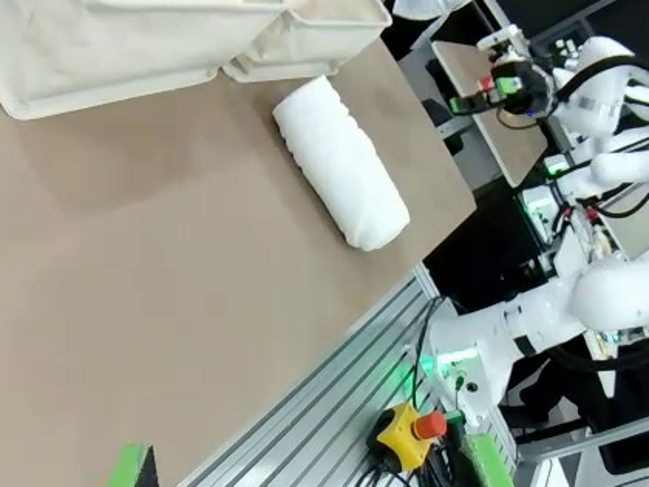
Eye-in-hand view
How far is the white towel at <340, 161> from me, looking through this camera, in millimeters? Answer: Around 644 mm
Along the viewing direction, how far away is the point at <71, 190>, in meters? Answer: Around 0.420 m
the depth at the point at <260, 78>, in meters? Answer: Around 0.697 m
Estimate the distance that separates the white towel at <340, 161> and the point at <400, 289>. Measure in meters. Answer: Around 0.451 m
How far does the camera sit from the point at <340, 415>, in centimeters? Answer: Around 76.9 cm
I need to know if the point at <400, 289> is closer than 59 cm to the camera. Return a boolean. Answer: False
